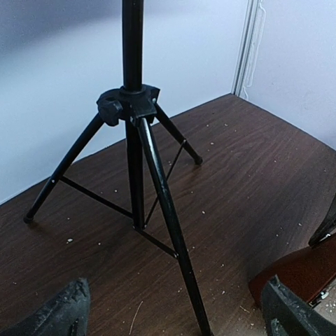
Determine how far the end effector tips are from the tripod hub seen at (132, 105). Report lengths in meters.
0.168 m from the fingertips.

